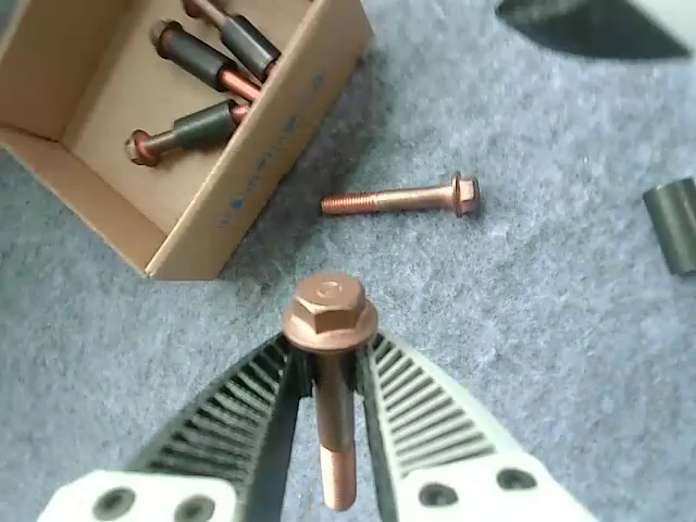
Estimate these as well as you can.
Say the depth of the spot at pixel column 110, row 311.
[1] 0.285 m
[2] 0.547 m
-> 1
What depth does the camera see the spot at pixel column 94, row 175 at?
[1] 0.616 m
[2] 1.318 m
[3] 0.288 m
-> 3
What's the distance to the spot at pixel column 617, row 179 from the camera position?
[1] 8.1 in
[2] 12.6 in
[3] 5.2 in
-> 1
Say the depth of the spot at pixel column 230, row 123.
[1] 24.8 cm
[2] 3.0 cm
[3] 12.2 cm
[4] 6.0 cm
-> 1
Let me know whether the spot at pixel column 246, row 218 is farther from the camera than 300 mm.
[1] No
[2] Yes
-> 1
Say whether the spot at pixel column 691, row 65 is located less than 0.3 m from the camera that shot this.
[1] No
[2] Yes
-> 2
